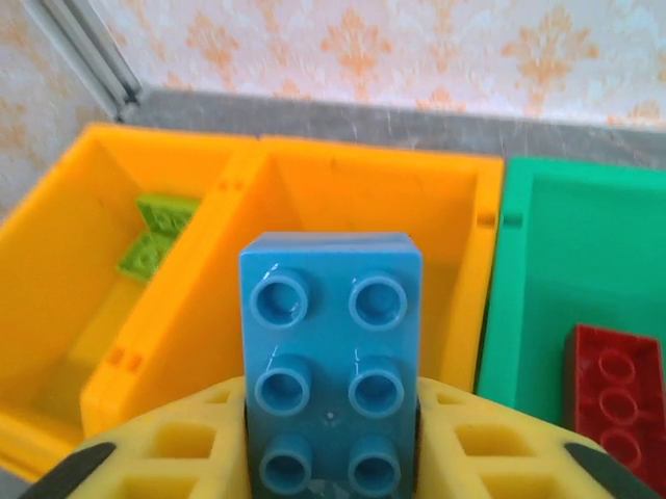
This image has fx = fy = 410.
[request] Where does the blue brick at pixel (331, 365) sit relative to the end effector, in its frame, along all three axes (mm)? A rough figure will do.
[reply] 1 mm to the left, 23 mm up and 14 mm back in the hand's frame.
